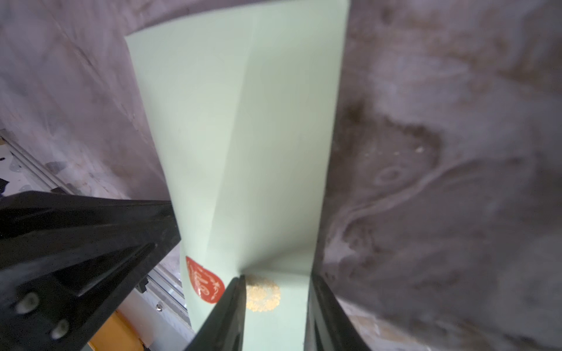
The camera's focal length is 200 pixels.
**pointing line of jaws within 0.9 in of the gold round seal @ 262,293
Return a boolean.**
true

**Tell me how far into the scene the gold round seal @ 262,293 sits, measured from the camera.**
4 in

